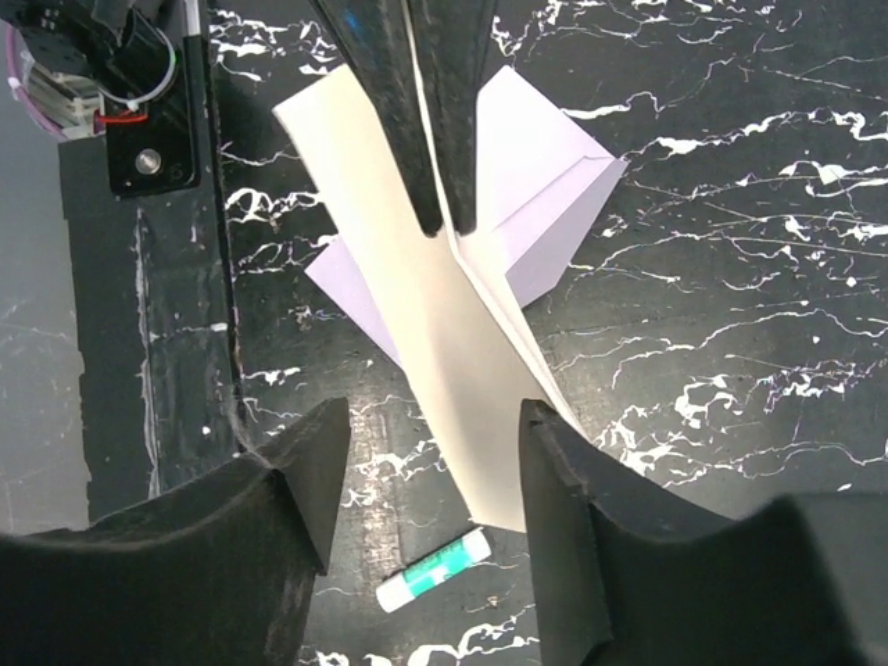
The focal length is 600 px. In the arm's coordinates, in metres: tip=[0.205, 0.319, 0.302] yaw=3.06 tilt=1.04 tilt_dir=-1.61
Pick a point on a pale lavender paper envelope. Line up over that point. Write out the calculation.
Pale lavender paper envelope: pixel (548, 172)
Where the gripper would land: (477, 427)
Offset right in the image: about 0.055 m
Offset up in the image: about 0.185 m
Image right, in the arm's axes = (cos(yaw), sin(yaw)) = (cos(3.06), sin(3.06)) = (-0.997, 0.082)
Image up, in the arm's axes = (-sin(yaw), cos(yaw)) = (-0.082, -0.997)
Move = offset right * image right + offset up * image up = 0.055 * (-0.997, 0.082) + 0.185 * (-0.082, -0.997) = (-0.070, -0.180) m
Goal = tip + move = (0.205, 0.319) + (-0.070, -0.180) = (0.135, 0.139) m
Distance to move = sqrt((-0.070)^2 + (-0.180)^2) = 0.193 m
Lined up to begin with (within 0.02 m)? 0.193 >= 0.02, so no
